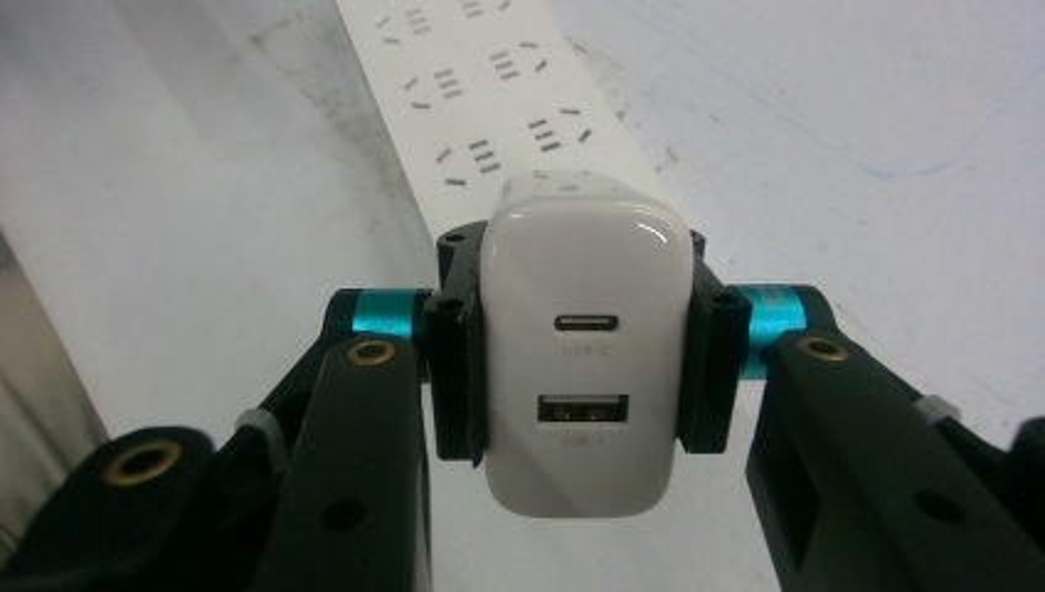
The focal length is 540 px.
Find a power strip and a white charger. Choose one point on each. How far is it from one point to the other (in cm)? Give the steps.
Power strip: at (494, 109), depth ≈ 21.6 cm
White charger: at (585, 260), depth ≈ 8.7 cm
Difference across the image ≈ 7.2 cm
Depth difference = 21.6 - 8.7 = 12.9 cm
Distance = sqrt(difference across the image^2 + depth difference^2) = sqrt(7.2^2 + 12.9^2) = 14.8 cm
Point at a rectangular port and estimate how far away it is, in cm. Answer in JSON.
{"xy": [560, 408], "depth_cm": 9.4}
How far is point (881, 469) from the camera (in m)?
0.056
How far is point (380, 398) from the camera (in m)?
0.068
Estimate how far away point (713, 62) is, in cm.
26.5
